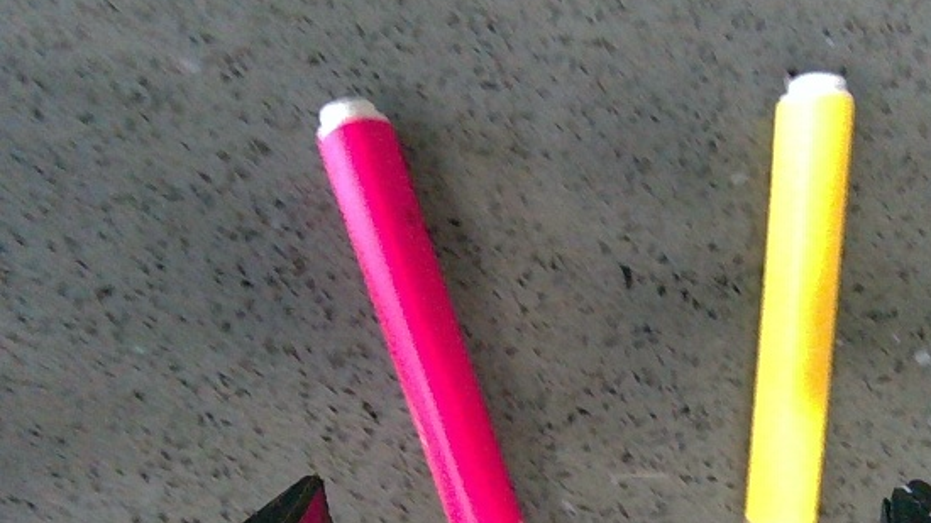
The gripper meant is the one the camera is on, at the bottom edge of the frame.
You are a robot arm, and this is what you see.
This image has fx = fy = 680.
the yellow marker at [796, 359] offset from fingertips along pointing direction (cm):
4.1
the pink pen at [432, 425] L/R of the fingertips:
left
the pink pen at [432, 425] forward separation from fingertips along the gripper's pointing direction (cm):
3.8
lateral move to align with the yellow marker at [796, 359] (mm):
right by 43
